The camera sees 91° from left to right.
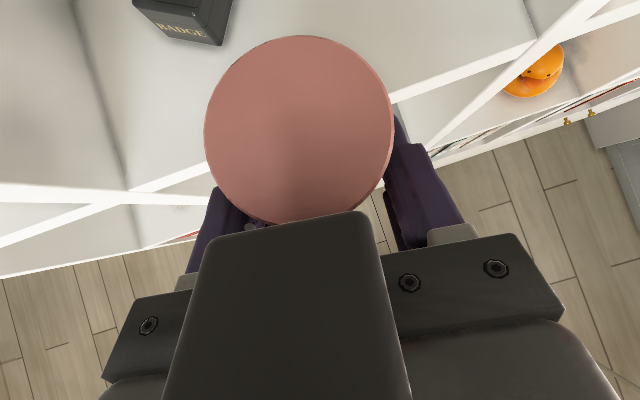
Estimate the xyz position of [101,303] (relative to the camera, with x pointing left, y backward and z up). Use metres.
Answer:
(1.258, -1.822, -0.596)

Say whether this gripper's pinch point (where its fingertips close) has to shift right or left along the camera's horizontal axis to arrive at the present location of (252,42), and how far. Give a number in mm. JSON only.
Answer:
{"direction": "left", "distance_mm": 42}

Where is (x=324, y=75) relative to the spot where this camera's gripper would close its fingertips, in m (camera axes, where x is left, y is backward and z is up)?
(-0.002, 0.062, 0.014)

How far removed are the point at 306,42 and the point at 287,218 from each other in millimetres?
53

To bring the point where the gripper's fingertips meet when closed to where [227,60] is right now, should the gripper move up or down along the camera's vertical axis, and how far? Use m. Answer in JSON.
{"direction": "up", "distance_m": 0.067}

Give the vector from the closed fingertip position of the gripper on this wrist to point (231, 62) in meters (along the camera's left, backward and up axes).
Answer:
(0.056, -0.046, 0.065)

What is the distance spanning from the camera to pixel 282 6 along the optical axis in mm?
200

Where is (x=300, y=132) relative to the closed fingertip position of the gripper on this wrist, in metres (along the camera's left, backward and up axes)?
(0.005, 0.062, -0.003)

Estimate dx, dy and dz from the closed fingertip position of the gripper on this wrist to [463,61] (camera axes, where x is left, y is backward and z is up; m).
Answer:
(-0.085, -0.029, 0.058)

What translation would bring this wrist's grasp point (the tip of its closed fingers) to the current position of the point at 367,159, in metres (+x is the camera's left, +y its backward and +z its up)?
(-0.015, 0.064, -0.011)

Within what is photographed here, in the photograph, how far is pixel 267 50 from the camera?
96 mm

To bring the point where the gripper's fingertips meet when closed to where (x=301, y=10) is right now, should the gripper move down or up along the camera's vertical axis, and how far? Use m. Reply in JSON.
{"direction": "up", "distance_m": 0.096}

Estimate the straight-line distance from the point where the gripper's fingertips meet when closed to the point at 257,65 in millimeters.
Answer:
65

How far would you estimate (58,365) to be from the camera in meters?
1.845

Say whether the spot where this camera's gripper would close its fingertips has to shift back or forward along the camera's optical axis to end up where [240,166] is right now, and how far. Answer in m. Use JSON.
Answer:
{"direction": "back", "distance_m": 0.060}

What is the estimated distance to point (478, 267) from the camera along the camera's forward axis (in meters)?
0.067

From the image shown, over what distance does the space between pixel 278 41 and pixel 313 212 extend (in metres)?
0.053

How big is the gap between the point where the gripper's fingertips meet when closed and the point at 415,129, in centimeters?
39.9

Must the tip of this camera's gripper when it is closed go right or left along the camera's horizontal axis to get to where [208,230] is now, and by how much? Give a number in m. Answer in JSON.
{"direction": "left", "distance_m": 0.038}

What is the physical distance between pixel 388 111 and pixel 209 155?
2.20 inches
